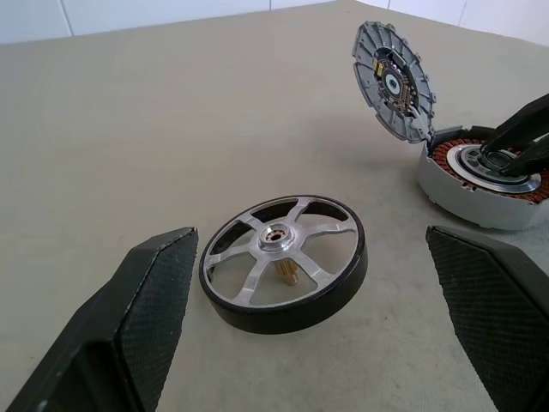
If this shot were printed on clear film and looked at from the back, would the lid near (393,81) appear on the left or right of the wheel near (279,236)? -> Left.
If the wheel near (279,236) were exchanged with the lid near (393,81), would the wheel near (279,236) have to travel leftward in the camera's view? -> No.
